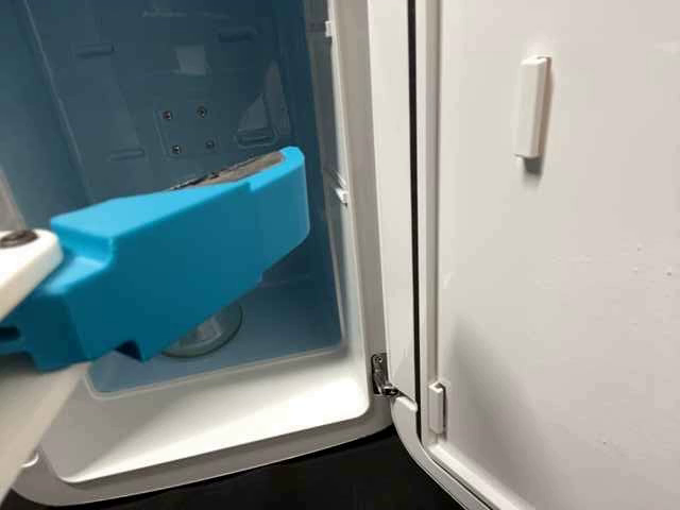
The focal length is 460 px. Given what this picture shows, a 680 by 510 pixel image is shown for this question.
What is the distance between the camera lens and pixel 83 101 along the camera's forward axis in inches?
15.32

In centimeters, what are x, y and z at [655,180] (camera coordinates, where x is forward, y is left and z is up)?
(13.9, -9.5, 2.3)

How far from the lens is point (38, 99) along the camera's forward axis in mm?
359

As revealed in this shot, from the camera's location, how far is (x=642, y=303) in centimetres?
15.4

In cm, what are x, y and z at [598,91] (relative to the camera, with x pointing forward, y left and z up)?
(14.4, -8.1, 5.1)

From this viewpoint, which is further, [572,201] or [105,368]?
[105,368]

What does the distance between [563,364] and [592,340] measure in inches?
0.79

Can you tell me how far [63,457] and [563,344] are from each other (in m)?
0.311

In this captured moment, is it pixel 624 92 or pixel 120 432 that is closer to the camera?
pixel 624 92

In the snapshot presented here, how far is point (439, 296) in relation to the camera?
0.790 ft

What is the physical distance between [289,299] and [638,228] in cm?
35.4

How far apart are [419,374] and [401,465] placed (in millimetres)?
84

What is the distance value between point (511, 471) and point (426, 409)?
0.181 ft

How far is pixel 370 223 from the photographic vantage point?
26.3cm

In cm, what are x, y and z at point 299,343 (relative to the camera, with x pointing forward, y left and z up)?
(40.2, 3.2, -7.6)

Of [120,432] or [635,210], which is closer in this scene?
[635,210]

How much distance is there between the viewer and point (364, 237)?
0.268m

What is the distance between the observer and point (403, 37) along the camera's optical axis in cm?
19.6

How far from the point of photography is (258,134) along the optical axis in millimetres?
431

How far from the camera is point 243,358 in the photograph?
393 mm

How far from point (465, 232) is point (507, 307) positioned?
0.038 metres

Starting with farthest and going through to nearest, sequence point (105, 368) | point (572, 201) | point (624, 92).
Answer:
point (105, 368) → point (572, 201) → point (624, 92)

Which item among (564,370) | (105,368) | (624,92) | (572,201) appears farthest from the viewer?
(105,368)
